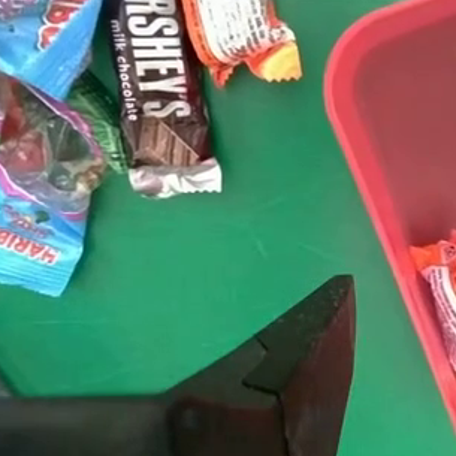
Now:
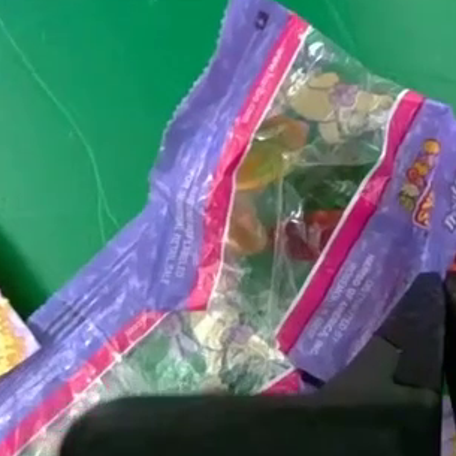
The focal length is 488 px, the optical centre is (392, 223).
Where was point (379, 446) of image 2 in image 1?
on the gripper
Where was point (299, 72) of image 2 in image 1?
out of view
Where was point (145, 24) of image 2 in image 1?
out of view
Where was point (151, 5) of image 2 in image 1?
out of view
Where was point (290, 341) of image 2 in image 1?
out of view
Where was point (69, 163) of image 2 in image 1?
out of view
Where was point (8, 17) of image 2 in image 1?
out of view
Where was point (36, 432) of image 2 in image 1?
out of view
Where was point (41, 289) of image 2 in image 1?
out of view
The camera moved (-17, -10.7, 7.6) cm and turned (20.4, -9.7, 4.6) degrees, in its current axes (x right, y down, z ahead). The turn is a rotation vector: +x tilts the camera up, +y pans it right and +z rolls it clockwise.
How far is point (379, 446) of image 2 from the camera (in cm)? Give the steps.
Same point in image 1: it moves with the camera, so can't triangulate
Estimated depth ~ 3.5 cm
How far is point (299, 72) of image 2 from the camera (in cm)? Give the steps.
Same point in image 1: out of view, so can't triangulate
Estimated depth ~ 11.2 cm
